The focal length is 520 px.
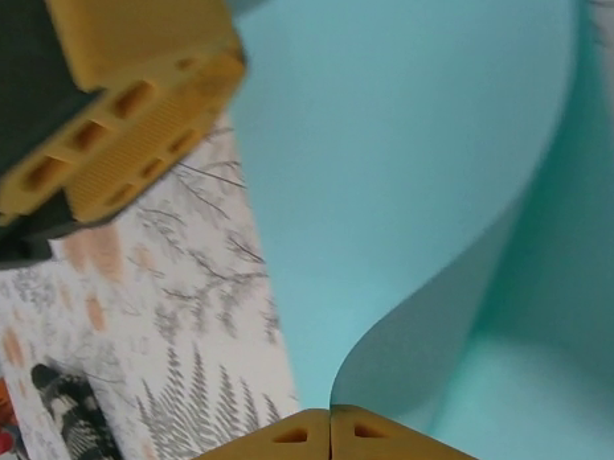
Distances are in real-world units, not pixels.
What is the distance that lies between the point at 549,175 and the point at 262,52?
0.079 metres

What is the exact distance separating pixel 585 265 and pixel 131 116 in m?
0.094

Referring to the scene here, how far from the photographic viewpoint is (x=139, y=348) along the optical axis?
246mm

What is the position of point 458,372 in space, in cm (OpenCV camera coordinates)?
(3.3, 3.1, 11.2)

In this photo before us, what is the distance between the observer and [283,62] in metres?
0.130

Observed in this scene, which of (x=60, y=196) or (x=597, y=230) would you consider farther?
(x=60, y=196)

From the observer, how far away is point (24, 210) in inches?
4.43

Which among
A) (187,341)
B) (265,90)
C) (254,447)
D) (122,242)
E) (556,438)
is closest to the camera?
(254,447)

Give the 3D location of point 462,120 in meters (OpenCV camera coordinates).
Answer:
(0.029, -0.021, 0.098)

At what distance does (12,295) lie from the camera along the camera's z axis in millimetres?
412

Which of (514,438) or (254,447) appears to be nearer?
(254,447)

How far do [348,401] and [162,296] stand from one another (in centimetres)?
13.2

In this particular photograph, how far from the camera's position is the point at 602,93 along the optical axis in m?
0.079

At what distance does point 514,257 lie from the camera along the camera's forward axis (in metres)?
0.097

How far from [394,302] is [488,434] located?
3.5 centimetres

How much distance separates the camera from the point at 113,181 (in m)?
0.138

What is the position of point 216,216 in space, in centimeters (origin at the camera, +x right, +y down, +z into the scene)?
(-2.9, -0.4, 16.9)

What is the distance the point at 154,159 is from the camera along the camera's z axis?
14.3 centimetres

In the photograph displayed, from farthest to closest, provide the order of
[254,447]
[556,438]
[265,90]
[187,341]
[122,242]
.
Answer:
[122,242] > [187,341] > [265,90] > [556,438] > [254,447]

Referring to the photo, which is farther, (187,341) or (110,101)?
(187,341)

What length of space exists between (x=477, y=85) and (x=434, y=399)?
0.068m

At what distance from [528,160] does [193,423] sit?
0.185 meters

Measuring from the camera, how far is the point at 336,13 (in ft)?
0.375
